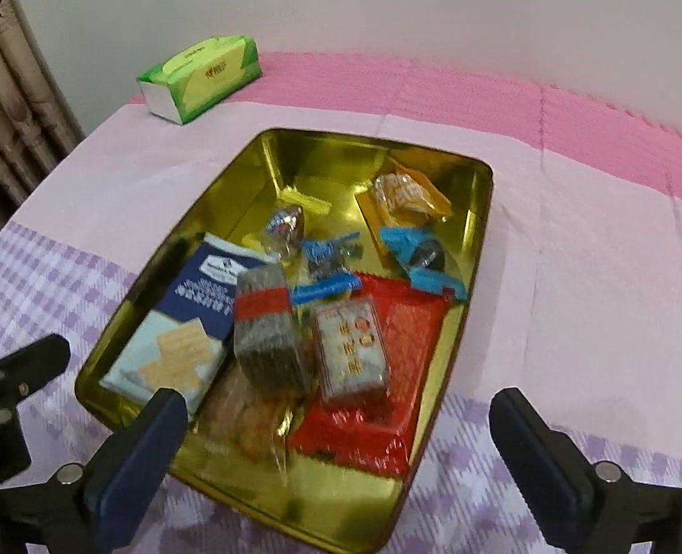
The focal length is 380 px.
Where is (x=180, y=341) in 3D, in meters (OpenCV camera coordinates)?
(-0.086, 0.035, 0.192)

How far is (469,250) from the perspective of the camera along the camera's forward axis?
242 mm

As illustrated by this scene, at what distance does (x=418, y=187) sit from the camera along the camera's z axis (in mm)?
234

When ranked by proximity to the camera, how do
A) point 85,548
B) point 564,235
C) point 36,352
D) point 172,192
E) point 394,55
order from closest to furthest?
point 85,548
point 36,352
point 564,235
point 172,192
point 394,55

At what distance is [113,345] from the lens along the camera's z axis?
0.186 m

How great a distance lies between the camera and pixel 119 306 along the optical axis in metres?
0.193

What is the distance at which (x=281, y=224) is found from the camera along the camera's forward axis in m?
0.252

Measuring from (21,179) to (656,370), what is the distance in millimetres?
1235

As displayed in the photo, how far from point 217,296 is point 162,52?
1.993 ft

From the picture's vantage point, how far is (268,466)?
16.1 centimetres

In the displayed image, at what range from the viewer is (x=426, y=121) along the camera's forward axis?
0.344 m

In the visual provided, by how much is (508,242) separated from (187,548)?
10.79 inches

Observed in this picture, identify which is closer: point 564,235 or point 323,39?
point 564,235

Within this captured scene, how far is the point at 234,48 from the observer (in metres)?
0.400

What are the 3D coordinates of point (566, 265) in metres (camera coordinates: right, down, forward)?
(0.155, -0.008, 0.232)

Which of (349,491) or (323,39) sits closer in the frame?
(349,491)

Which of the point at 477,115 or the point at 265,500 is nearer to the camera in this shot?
the point at 265,500

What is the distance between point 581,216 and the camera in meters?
0.256

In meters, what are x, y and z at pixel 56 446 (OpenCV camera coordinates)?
(-0.192, 0.114, 0.189)

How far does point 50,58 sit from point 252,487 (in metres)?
1.102

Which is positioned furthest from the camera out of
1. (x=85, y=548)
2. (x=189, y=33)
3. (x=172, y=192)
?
(x=189, y=33)

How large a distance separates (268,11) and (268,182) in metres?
0.332

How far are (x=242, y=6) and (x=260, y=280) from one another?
18.97 inches
